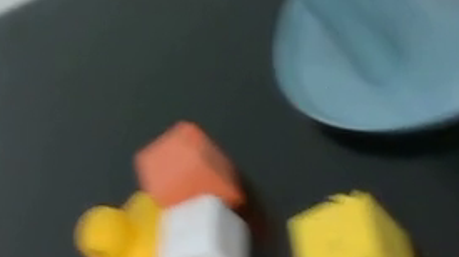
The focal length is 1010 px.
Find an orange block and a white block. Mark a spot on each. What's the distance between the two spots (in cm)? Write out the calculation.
Orange block: at (187, 164), depth ≈ 50.6 cm
White block: at (204, 244), depth ≈ 46.5 cm
Difference across the image ≈ 3.3 cm
Depth difference = 50.6 - 46.5 = 4.1 cm
Straight-line distance = √(difference across the image² + depth difference²) = √(3.3² + 4.1²) = 5.3 cm
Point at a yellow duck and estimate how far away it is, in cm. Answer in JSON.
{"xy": [109, 232], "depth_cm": 52.5}
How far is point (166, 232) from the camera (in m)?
0.49
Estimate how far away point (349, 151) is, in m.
0.48
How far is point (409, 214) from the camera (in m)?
0.43
